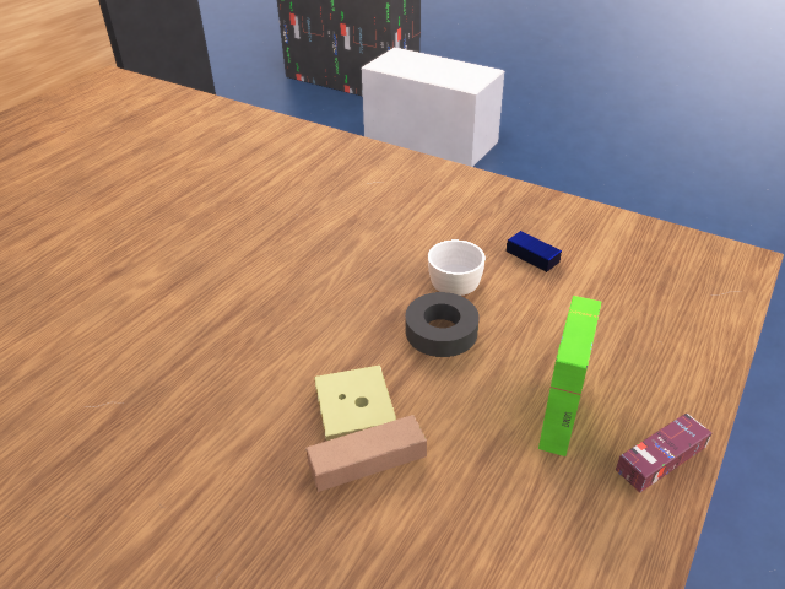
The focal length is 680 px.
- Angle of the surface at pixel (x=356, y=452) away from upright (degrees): 90
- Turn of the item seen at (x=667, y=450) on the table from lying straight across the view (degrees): 33
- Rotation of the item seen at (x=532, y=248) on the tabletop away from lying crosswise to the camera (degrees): 45
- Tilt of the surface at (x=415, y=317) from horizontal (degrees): 0
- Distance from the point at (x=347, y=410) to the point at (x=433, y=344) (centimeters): 9.7
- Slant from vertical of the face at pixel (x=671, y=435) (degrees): 90
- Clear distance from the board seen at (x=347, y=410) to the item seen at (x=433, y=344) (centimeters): 4.2
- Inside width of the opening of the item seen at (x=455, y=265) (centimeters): 4.9
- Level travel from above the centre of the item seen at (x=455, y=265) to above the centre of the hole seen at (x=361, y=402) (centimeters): 18.3
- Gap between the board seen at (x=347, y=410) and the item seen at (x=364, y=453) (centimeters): 0.5
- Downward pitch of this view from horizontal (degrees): 40
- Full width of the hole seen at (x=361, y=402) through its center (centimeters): 1.1
